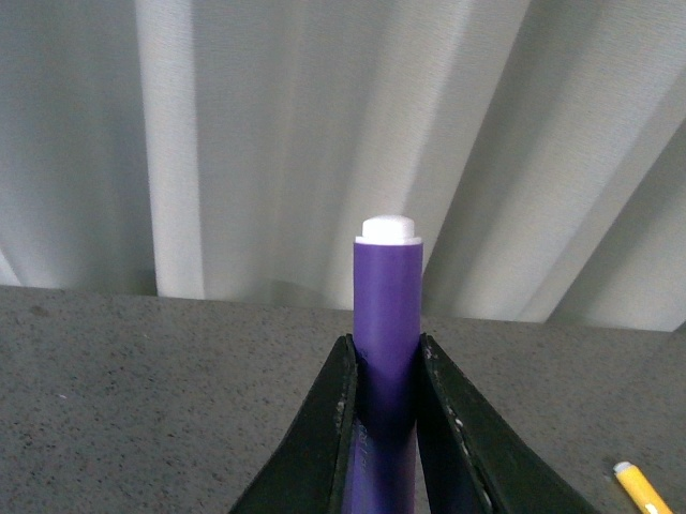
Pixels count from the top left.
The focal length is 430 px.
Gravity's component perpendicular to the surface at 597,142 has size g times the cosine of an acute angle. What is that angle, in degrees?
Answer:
85 degrees.
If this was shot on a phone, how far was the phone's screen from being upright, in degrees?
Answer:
34 degrees.
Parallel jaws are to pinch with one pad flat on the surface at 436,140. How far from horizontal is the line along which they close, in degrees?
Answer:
4 degrees.
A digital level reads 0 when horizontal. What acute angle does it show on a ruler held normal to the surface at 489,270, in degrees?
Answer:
5 degrees.
